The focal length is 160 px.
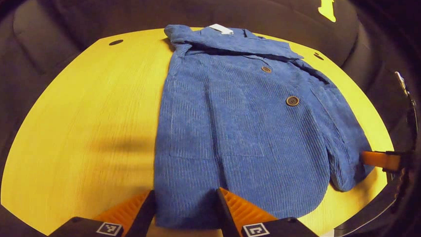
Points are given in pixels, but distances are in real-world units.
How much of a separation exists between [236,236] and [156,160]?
5.13 inches

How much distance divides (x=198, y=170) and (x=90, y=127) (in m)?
0.182

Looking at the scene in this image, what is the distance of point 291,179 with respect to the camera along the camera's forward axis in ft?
0.539

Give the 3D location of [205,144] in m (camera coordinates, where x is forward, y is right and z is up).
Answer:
(0.189, -0.006, -0.036)

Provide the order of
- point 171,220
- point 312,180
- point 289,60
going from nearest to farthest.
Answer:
point 171,220 → point 312,180 → point 289,60

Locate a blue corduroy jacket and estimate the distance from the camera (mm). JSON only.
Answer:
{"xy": [245, 140], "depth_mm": 198}

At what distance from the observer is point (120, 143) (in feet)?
0.589

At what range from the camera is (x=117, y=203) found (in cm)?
12.8

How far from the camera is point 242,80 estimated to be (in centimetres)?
28.6

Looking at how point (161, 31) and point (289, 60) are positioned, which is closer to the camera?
point (289, 60)

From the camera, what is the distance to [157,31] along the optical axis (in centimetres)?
51.5

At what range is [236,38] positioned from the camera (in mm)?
452

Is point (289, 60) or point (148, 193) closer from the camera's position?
point (148, 193)

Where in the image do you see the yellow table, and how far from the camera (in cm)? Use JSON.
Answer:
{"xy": [78, 131], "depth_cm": 18.5}

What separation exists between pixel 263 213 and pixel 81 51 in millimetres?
909

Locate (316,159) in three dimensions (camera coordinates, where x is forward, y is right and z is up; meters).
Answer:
(0.182, 0.156, -0.058)

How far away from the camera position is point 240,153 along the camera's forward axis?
0.599ft

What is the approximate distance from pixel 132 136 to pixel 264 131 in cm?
18.2

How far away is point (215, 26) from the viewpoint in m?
0.530
